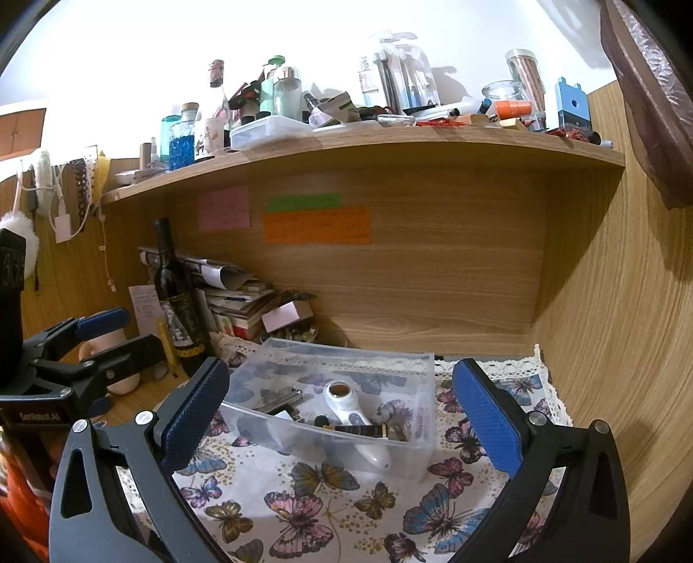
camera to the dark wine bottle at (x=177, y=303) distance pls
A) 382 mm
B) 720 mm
A) 382 mm
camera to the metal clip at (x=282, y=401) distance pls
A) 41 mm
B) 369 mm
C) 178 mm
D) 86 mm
B) 369 mm
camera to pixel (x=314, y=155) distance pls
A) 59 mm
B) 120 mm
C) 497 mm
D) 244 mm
D) 244 mm
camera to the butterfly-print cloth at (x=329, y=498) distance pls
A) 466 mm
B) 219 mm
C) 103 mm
B) 219 mm
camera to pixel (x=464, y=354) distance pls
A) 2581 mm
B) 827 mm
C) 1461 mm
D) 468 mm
D) 468 mm
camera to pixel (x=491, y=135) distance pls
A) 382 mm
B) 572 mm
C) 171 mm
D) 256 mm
C) 171 mm
